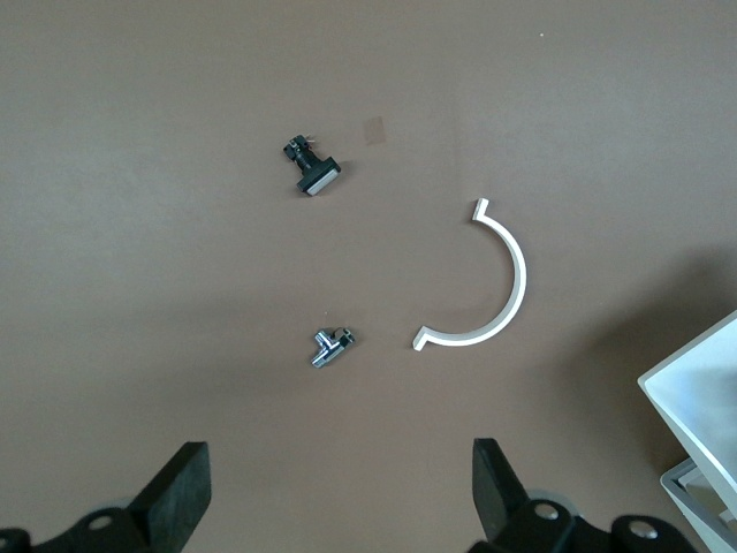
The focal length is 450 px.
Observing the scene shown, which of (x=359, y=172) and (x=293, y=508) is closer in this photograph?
(x=359, y=172)

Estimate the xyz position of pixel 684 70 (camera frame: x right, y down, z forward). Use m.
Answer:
(0.353, -0.238, 0.499)

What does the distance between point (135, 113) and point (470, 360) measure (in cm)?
49.9

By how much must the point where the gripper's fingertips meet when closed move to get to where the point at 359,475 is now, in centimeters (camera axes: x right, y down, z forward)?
(-0.6, 19.1, 41.7)

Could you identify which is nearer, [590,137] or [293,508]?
[590,137]

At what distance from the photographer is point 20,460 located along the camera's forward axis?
589 mm

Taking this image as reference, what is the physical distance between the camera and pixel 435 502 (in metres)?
0.584

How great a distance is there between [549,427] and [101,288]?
0.591 metres

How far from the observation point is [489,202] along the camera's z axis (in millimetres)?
526

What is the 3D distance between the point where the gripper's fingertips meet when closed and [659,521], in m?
0.100

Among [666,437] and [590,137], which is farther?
[666,437]

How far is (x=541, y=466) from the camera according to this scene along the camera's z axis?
573mm

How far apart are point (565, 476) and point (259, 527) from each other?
410 millimetres

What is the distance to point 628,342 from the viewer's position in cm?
54.7

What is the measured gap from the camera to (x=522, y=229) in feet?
1.738

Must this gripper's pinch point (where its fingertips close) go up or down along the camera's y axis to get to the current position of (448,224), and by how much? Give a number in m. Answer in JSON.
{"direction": "up", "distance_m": 0.130}

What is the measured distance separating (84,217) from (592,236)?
24.19 inches

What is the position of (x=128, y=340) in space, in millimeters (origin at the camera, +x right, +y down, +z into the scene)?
(-309, 75, 562)

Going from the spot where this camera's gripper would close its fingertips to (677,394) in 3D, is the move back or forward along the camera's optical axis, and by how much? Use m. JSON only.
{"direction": "forward", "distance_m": 0.241}

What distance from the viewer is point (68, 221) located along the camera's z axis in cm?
54.2

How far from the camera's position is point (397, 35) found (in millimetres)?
502

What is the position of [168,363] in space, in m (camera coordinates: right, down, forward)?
(-0.259, 0.104, 0.565)

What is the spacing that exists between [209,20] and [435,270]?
389 millimetres

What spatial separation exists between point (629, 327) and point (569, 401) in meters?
0.117

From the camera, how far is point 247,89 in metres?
0.514
